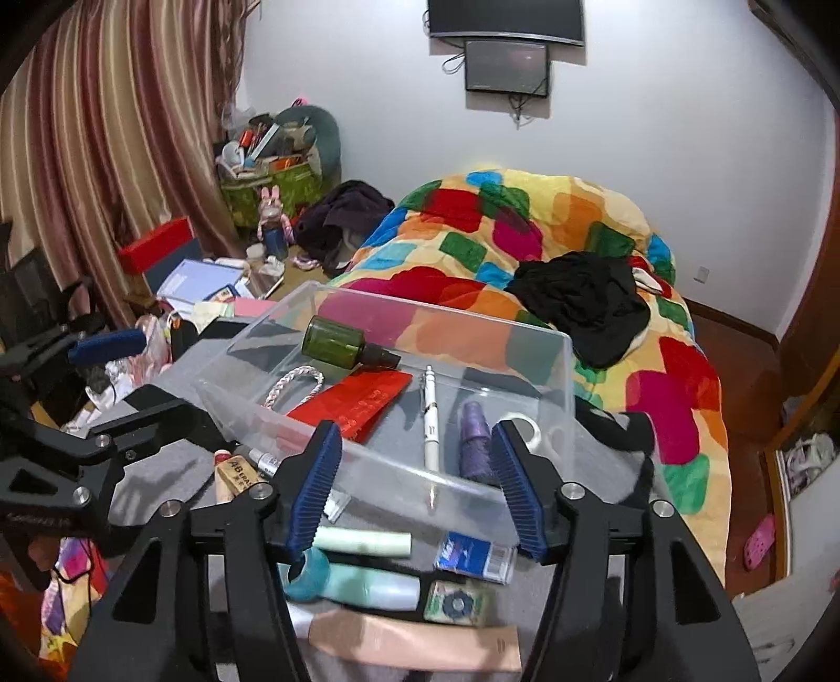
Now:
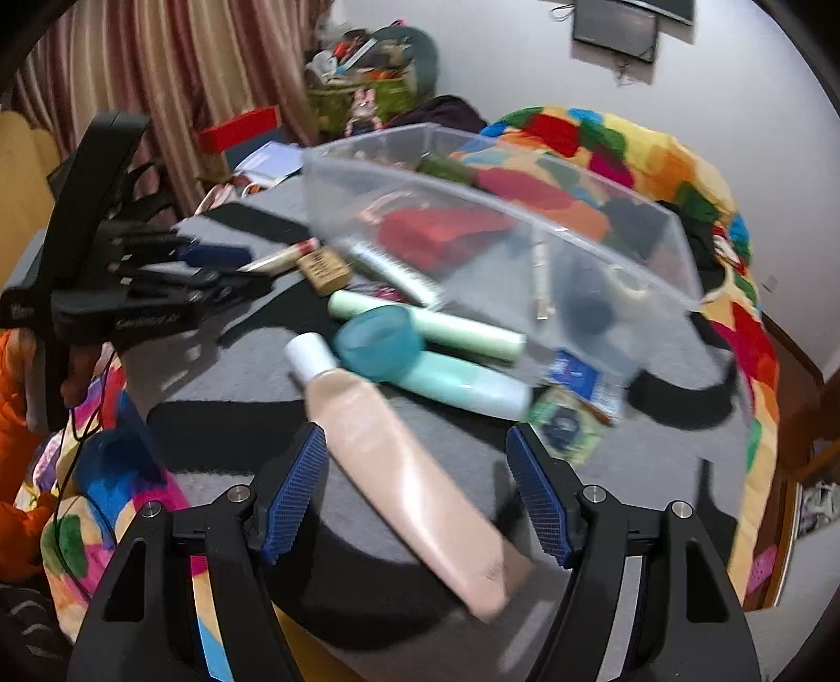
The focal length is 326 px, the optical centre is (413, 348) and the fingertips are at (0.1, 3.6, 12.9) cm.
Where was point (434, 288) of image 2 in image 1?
[333, 495]
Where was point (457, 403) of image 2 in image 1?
[362, 607]
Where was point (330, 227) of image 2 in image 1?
[237, 426]
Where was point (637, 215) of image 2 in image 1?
[530, 348]
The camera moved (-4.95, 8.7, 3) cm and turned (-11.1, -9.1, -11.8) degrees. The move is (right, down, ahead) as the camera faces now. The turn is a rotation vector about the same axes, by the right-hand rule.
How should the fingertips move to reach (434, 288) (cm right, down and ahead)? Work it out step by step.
Same point in image 1: (333, 495)
Lens distortion: too large to triangulate
Depth by eye ≈ 19.6 cm
Right of the camera = (x - centre x) * depth / focal length = (434 - 413) * 19.6 / 326 = 1.3 cm
Down from the camera = (y - centre y) * depth / focal length = (288 - 348) * 19.6 / 326 = -3.6 cm
From the fingertips = (right, down, depth) - fingertips = (1.3, -3.6, 19.6) - (0.1, 3.6, 12.9) = (1.2, -7.2, 6.7) cm
Between the fingers? no
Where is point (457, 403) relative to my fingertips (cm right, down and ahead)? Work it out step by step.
Same point in image 1: (362, 607)
Lens distortion: too large to triangulate
Depth by eye ≈ 14.2 cm
Right of the camera = (x - centre x) * depth / focal length = (457 - 413) * 14.2 / 326 = 1.9 cm
Down from the camera = (y - centre y) * depth / focal length = (403 - 348) * 14.2 / 326 = 2.4 cm
From the fingertips = (right, down, depth) - fingertips = (1.9, 2.4, 14.2) - (0.1, 3.6, 12.9) = (1.8, -1.2, 1.3) cm
Between the fingers? no
